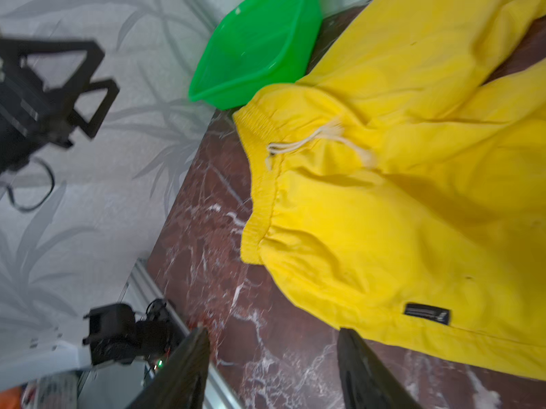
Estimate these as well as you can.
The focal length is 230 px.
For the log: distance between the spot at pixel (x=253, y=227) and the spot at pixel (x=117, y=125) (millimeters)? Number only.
513
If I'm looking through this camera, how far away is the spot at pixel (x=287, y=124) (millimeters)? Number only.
430
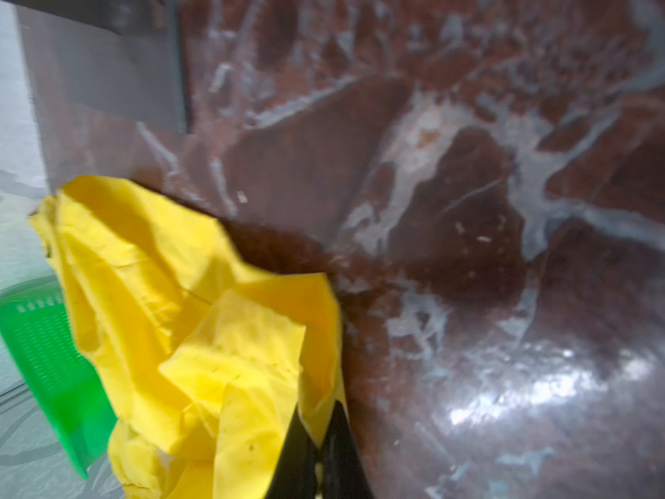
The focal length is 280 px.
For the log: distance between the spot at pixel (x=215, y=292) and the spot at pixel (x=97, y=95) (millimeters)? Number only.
149
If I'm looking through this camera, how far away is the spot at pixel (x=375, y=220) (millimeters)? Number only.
100
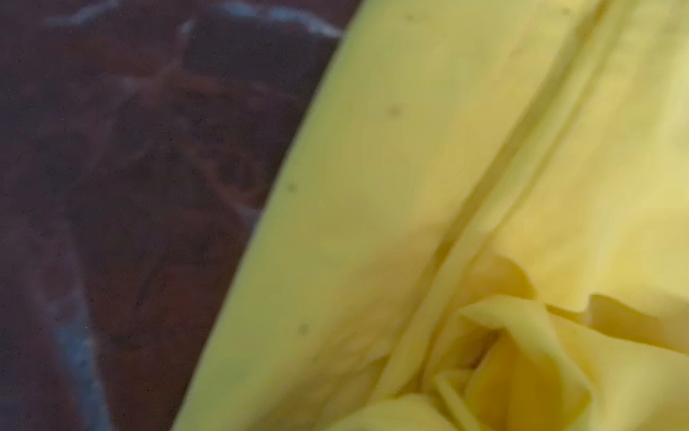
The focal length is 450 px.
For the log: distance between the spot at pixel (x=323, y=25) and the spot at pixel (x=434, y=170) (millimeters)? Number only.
30
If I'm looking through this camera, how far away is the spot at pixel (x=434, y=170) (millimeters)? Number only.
83
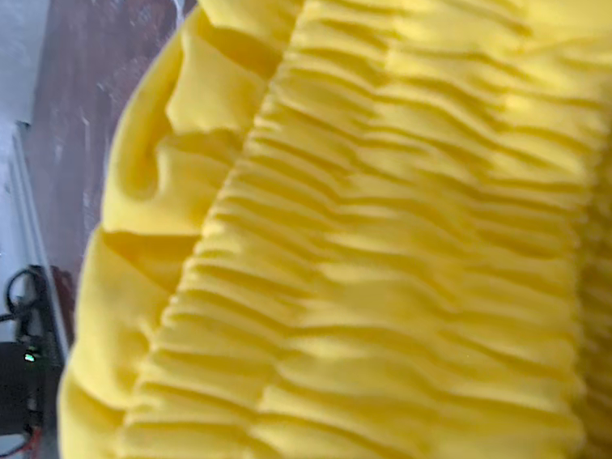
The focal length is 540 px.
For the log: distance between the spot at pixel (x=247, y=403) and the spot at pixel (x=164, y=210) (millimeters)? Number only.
29
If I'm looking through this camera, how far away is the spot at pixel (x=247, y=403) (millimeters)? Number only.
62
